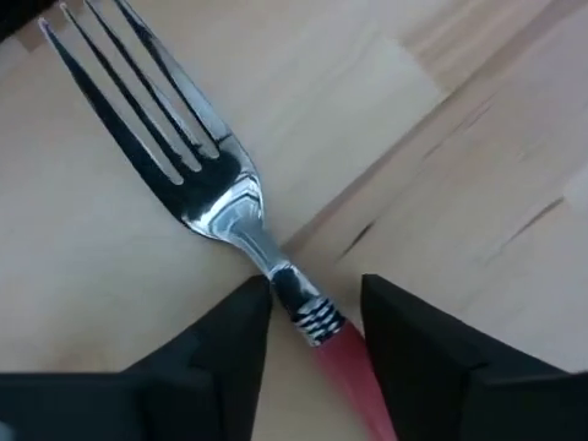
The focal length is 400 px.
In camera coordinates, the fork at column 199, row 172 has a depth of 99 mm.
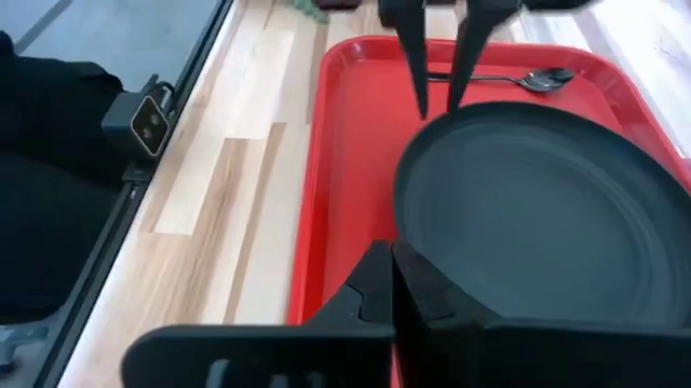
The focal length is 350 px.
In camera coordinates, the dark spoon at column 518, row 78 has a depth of 417 mm.
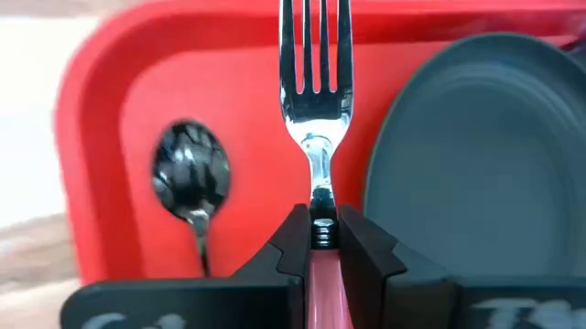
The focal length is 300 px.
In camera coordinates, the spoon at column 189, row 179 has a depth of 158 mm.
